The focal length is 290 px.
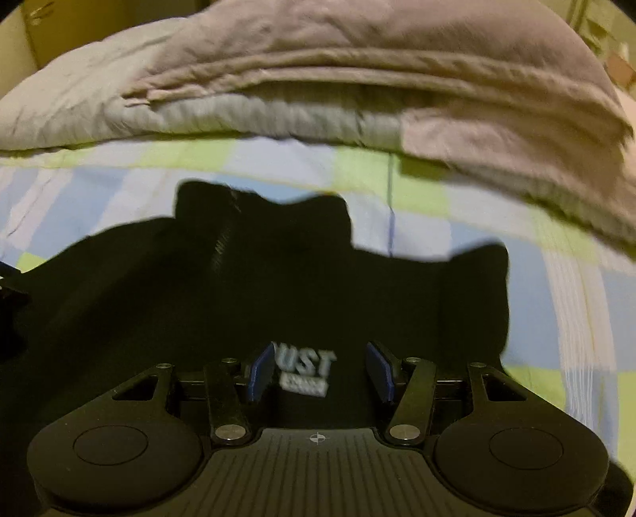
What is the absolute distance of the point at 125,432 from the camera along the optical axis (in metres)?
0.051

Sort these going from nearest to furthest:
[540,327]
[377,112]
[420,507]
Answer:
[420,507], [540,327], [377,112]

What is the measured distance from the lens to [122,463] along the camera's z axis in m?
0.042

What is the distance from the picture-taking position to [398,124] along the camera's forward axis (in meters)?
0.298

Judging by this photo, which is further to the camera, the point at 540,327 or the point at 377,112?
the point at 377,112

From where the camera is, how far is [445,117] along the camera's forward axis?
0.276 meters

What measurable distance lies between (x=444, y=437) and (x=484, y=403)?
0.019m

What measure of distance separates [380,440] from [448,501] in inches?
0.89

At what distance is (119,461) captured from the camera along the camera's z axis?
42mm

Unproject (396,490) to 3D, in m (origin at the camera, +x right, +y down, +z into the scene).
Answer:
(0.016, 0.039, 0.042)

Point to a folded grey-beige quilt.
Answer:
[358,59]

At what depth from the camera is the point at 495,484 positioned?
0.122 feet

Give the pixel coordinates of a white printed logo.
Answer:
(308,372)

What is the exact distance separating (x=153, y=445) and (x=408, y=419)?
5.9 cm

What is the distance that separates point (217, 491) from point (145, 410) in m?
0.032

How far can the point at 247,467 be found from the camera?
0.048m

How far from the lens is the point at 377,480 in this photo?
0.045 meters

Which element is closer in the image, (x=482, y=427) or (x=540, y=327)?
(x=482, y=427)

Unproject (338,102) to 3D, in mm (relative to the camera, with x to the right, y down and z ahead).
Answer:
(34, -209, 304)
